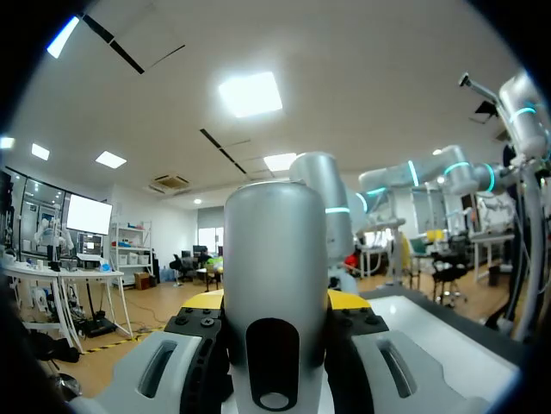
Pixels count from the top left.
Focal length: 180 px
Q: If I'm looking through this camera, how far away is the point at 428,228 in feet? Answer in JSON.
A: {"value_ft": 13.8}
Q: Estimate how far the point at 171,172 lies from the point at 225,172 in the physical scene. (in feet) Answer in JSON.
A: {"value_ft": 3.9}
Q: Nearer to camera: the point at 365,268, or the point at 405,108? Answer in JSON.
A: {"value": "point at 405,108"}
